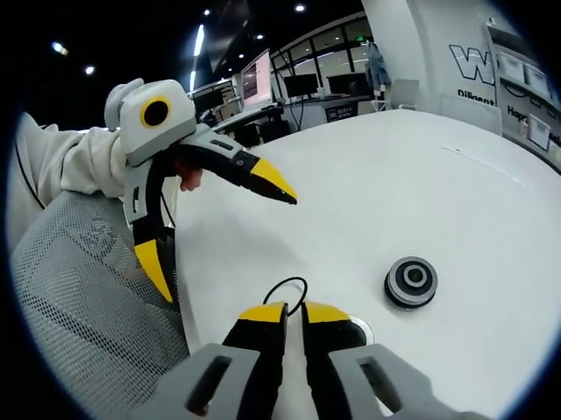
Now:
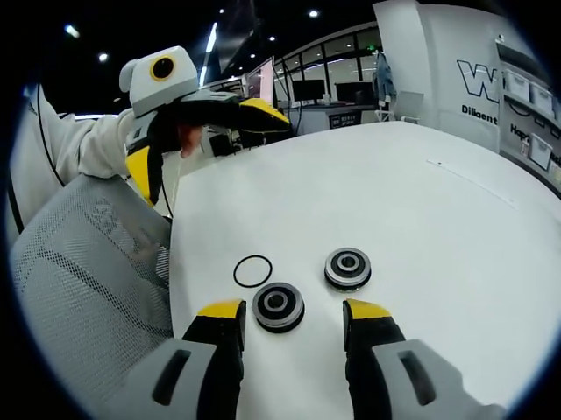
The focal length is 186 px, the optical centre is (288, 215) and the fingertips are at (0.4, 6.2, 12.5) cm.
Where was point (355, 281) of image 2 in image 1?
[421, 299]
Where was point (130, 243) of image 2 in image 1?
[132, 261]
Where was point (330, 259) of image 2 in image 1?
[394, 272]
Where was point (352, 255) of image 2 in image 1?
[419, 267]
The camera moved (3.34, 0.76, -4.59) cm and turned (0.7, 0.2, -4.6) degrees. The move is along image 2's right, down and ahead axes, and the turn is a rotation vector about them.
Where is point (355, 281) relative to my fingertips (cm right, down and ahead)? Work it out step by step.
Match in image 1: (421, 299)
Lens distortion: too large to triangulate
Estimated depth ~ 14.1 cm
Right of the camera ~ 5.6 cm
Down from the camera ~ 5.5 cm
Offset = (right, down, depth) - fingertips = (5.6, 5.5, 14.1) - (0.4, 6.2, 12.5) = (5.2, -0.7, 1.6) cm
Would closing now pinch that exact spot? no
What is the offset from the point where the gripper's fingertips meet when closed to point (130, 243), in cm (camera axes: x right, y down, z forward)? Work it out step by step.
Match in image 1: (132, 261)
Lens distortion: too large to triangulate
Estimated depth ~ 20.5 cm
Right of the camera ~ -24.2 cm
Down from the camera ~ 4.3 cm
Offset = (right, down, depth) - fingertips = (-24.2, 4.3, 20.5) - (0.4, 6.2, 12.5) = (-24.6, -1.9, 8.0) cm
Would closing now pinch that exact spot? no
